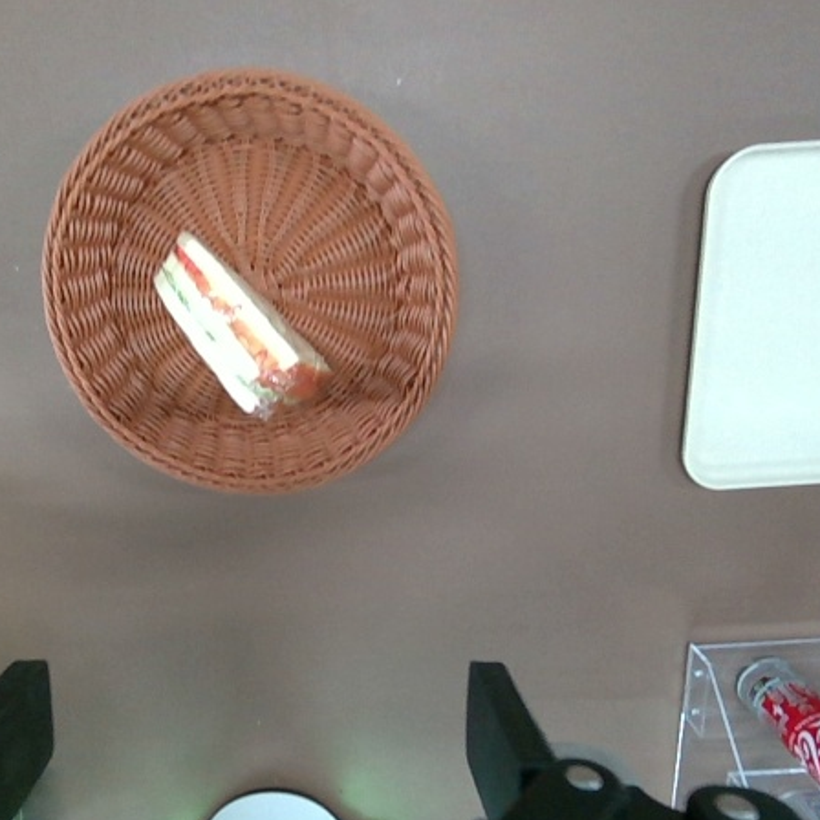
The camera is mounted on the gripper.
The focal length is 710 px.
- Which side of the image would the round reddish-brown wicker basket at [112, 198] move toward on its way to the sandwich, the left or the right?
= right
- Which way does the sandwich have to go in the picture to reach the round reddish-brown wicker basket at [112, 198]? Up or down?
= up
